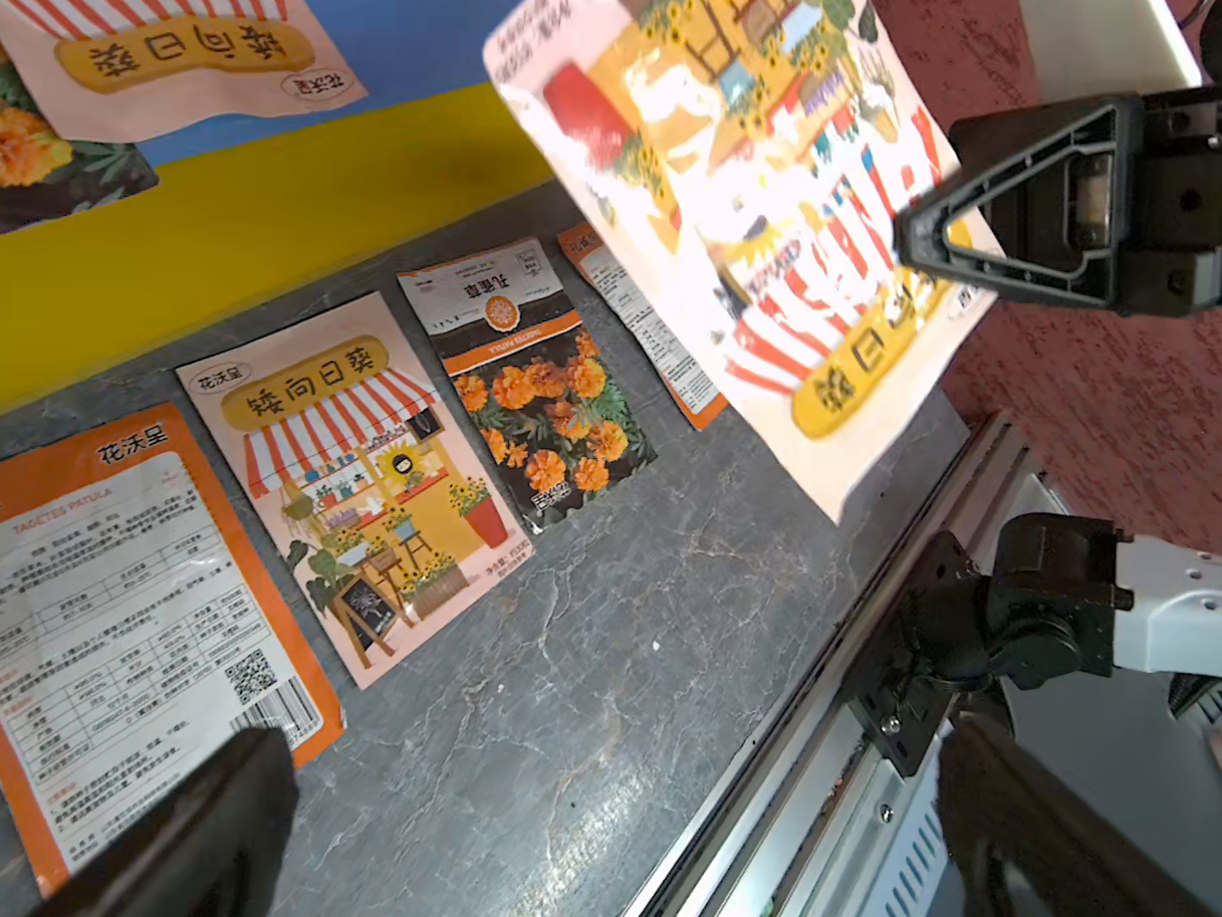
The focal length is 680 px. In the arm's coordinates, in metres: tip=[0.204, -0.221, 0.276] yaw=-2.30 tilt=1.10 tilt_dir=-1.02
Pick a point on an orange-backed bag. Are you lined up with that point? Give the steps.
Orange-backed bag: pixel (81, 574)
Spot straight below the gripper: (306, 801)
Offset right in the image ≈ -0.107 m
Offset up in the image ≈ 0.075 m
Image right, in the arm's axes = (cos(yaw), sin(yaw)) = (cos(-2.30), sin(-2.30)) = (-0.666, -0.746)
Image up, in the arm's axes = (-sin(yaw), cos(yaw)) = (0.746, -0.666)
Move = offset right × image right + offset up × image up = -0.107 × (-0.666, -0.746) + 0.075 × (0.746, -0.666) = (0.127, 0.030) m
Target = tip + move = (0.204, -0.221) + (0.127, 0.030) = (0.331, -0.191) m
Distance to move = √(0.127² + 0.030²) = 0.130 m
Lined up (within 0.02 m)? 0.130 ≥ 0.02, so no
